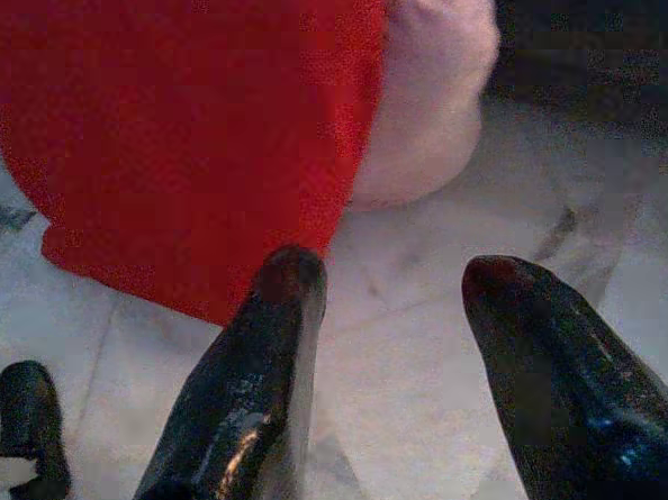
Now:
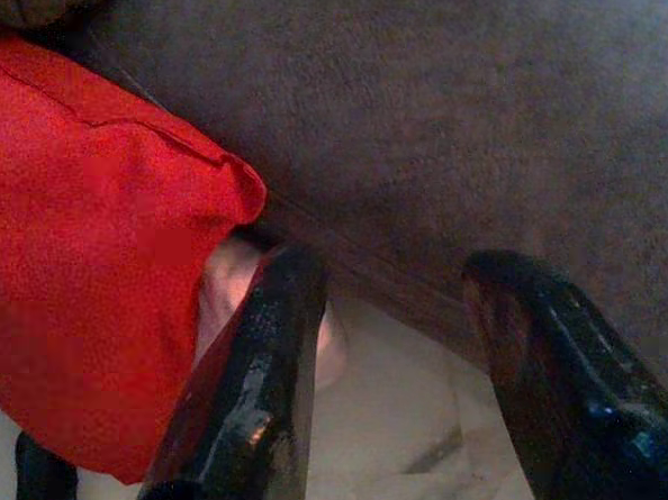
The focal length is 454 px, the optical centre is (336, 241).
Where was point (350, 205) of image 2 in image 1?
out of view
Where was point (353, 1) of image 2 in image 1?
out of view
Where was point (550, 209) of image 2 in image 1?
out of view
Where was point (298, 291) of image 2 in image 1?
on the gripper
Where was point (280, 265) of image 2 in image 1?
on the gripper
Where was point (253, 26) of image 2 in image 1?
out of view
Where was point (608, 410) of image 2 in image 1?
on the gripper
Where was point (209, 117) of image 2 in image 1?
out of view
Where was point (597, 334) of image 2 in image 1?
on the gripper
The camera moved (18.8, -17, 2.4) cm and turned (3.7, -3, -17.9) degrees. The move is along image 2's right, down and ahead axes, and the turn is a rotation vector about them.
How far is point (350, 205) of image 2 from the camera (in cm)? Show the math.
Same point in image 1: out of view, so can't triangulate
Estimated depth ≈ 27.2 cm
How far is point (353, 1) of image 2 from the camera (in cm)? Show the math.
Same point in image 1: out of view, so can't triangulate
Estimated depth ≈ 25.1 cm
